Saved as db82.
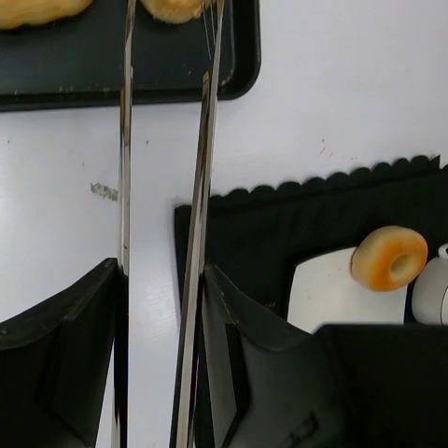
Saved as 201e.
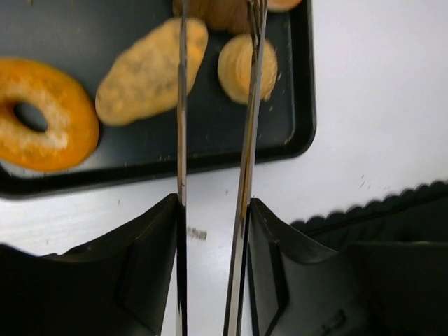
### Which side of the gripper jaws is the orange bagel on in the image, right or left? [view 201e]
Left

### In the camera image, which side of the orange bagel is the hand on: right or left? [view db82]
Left

